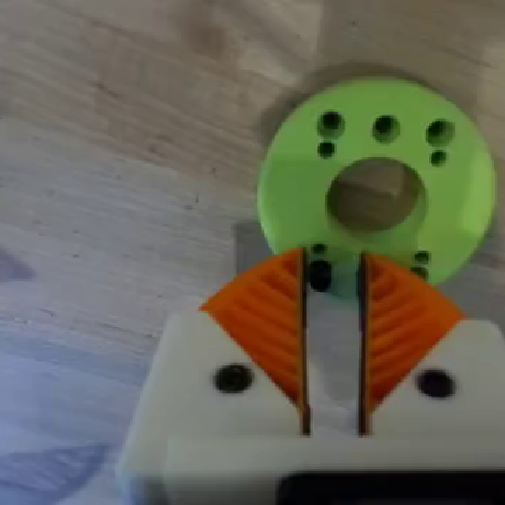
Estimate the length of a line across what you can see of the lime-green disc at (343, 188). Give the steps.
Real size ~ 8.6 cm
Edges: (257, 201), (492, 168)
Apparent size = sqrt((492 - 257)**2 + (201 - 168)**2) = 237 px
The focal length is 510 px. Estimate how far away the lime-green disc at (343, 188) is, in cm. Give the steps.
Distance from the camera = focal length * real size / apparent size = 510 * 8.6 / 237 = 18.5 cm
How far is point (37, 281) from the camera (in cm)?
22.4
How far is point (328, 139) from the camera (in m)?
0.18
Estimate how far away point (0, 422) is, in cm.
25.6
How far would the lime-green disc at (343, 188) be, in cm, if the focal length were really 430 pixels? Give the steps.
Distance from the camera = focal length * real size / apparent size = 430 * 8.6 / 237 = 15.6 cm
